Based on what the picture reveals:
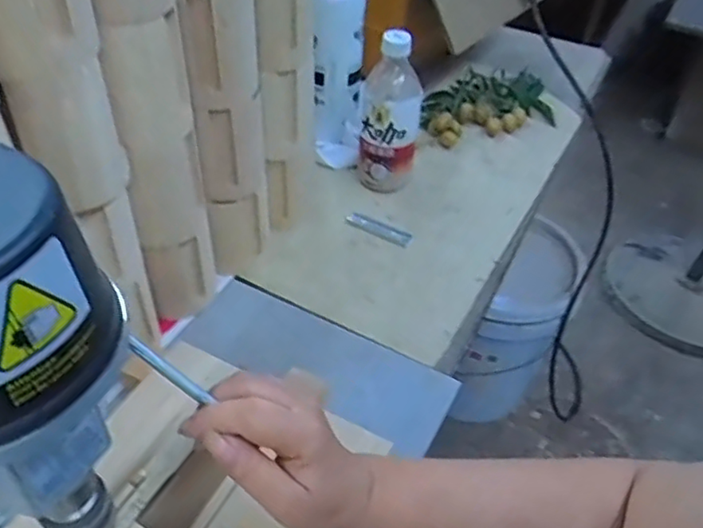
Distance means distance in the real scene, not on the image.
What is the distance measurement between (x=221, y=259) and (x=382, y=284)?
6.57 inches

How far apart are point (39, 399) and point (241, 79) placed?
1.257 ft

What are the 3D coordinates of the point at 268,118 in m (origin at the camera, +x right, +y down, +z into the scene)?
(-0.079, -0.139, 0.596)

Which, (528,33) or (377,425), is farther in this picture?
(528,33)

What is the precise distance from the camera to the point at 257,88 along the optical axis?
1.811 feet

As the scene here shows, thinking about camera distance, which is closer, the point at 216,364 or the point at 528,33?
the point at 216,364

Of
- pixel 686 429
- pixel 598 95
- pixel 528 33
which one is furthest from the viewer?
pixel 598 95

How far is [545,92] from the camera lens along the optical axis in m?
0.928

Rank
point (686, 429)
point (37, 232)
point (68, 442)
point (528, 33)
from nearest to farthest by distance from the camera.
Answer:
point (37, 232) < point (68, 442) < point (528, 33) < point (686, 429)

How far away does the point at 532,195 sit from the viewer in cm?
78.9

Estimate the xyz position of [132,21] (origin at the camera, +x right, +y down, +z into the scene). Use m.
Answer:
(-0.145, -0.160, 0.413)

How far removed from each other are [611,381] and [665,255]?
1.856ft

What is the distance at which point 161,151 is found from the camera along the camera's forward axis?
0.494 m

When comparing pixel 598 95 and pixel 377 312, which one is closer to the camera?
pixel 377 312

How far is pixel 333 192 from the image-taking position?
0.746 meters

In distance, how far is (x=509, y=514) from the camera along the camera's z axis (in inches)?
14.58

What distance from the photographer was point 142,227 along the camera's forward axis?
1.681ft

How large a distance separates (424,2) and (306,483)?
65.9cm

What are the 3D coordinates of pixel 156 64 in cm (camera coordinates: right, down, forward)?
(-13.9, -14.2, 44.4)

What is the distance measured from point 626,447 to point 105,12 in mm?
1344

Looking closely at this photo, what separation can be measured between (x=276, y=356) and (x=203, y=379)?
83mm

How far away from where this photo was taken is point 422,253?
27.09 inches

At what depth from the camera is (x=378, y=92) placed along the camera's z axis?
0.718 meters
